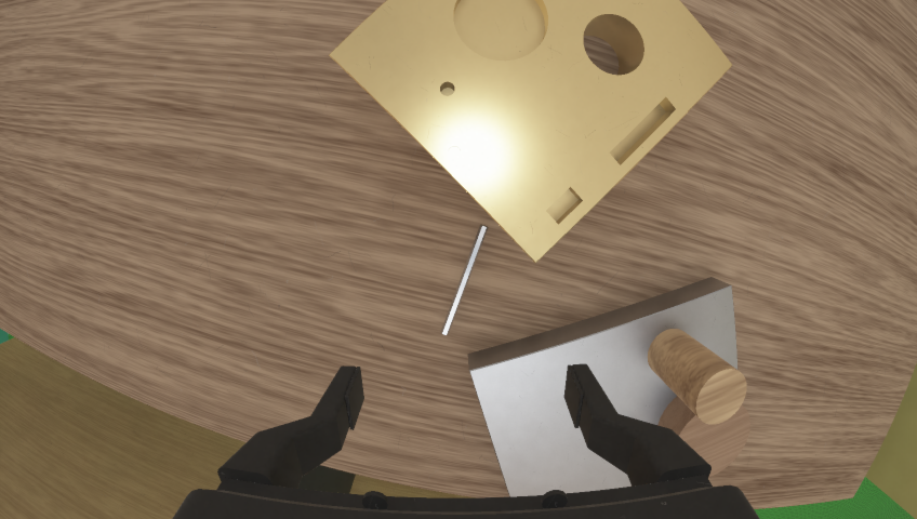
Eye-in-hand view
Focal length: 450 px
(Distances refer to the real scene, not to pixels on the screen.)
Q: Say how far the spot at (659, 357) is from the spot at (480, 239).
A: ~10.4 centimetres
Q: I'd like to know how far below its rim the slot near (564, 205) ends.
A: ~0.7 centimetres
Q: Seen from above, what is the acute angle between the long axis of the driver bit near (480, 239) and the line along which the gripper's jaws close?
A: ~70°
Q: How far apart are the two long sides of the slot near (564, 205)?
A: ~0.8 centimetres
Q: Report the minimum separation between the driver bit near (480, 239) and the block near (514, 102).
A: ~0.4 centimetres
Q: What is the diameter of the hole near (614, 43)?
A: ~2.9 centimetres
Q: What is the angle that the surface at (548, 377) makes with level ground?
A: ~0°
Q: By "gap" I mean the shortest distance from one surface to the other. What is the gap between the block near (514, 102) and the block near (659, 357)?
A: ~4.4 centimetres
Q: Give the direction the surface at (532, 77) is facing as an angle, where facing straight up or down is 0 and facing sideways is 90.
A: ~0°
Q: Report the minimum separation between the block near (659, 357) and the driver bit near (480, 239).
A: ~1.5 centimetres
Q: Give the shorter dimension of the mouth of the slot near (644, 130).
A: ~0.7 centimetres
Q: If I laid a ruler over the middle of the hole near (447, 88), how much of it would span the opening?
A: ~0.6 centimetres
